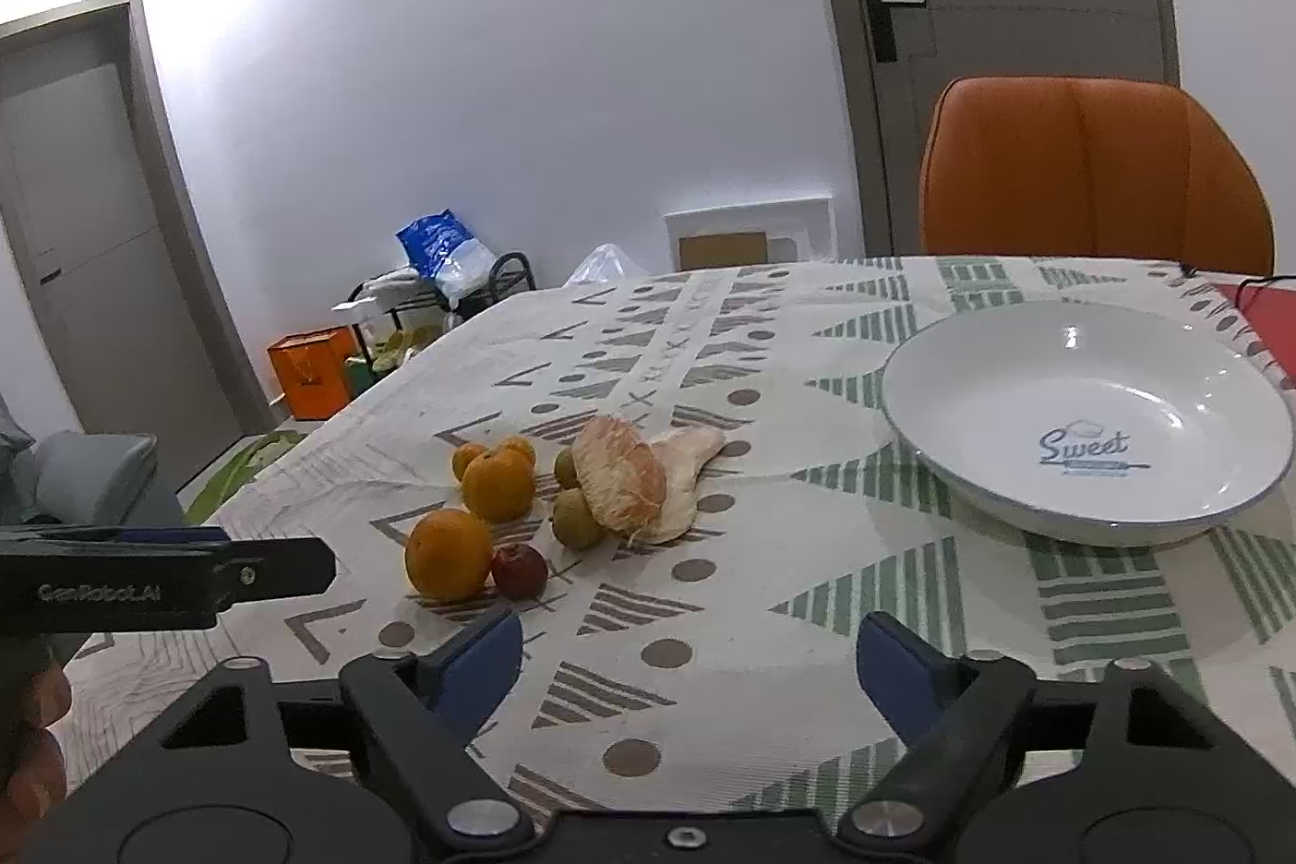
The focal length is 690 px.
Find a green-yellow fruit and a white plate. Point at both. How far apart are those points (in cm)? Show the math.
Green-yellow fruit: at (572, 522), depth ≈ 30.5 cm
White plate: at (1080, 422), depth ≈ 31.0 cm
Difference in the image plane ≈ 25.5 cm
Depth difference = 31.0 − 30.5 = 0.5 cm
Distance = √(difference in the image plane² + depth difference²) = √(25.5² + 0.5²) = 25.5 cm
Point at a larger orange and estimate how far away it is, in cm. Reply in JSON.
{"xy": [449, 546], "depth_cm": 28.2}
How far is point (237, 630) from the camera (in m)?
0.295
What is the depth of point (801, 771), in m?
0.192
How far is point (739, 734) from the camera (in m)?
0.210
